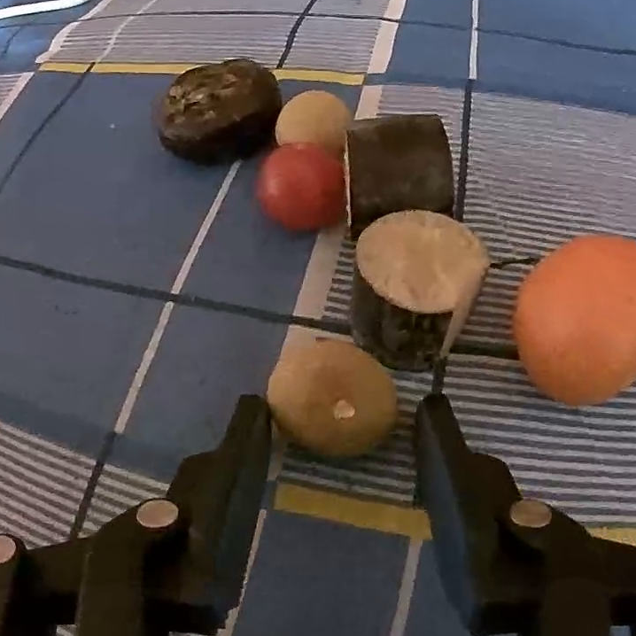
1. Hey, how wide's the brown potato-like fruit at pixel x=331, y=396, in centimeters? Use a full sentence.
The span of the brown potato-like fruit at pixel x=331, y=396 from edge to edge is 2.8 centimeters.
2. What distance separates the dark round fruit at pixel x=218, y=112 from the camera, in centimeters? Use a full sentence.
The dark round fruit at pixel x=218, y=112 has a depth from the camera of 16.8 centimeters.
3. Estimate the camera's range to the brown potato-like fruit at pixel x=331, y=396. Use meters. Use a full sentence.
The camera sees the brown potato-like fruit at pixel x=331, y=396 at a depth of 0.109 meters.
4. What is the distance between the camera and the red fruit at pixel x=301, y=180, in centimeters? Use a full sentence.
Seen from the camera, the red fruit at pixel x=301, y=180 lies at a depth of 14.8 centimeters.
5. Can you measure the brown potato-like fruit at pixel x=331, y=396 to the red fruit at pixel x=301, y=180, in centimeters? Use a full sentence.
In the real scene, the brown potato-like fruit at pixel x=331, y=396 and the red fruit at pixel x=301, y=180 are separated by 6.4 centimeters, point to point.
